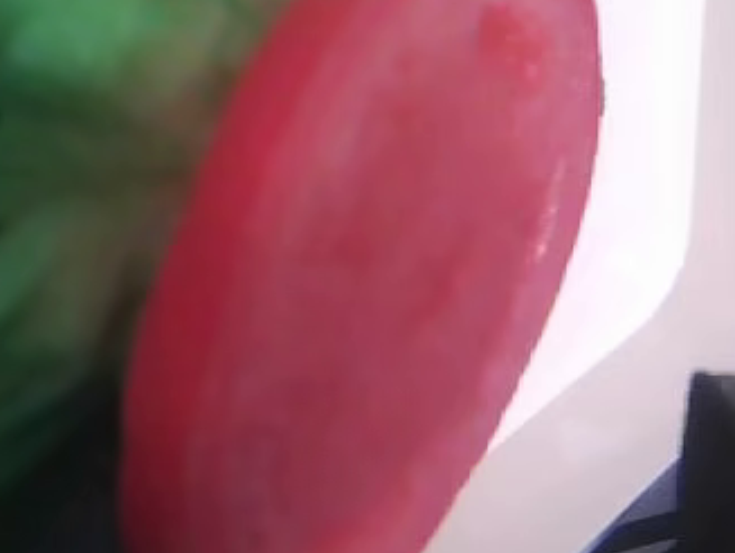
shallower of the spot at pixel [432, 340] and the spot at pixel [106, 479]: The spot at pixel [106, 479]
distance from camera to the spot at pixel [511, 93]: 120 millimeters
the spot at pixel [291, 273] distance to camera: 96 millimeters
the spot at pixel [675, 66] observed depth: 213 millimeters
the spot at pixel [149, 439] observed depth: 97 millimeters
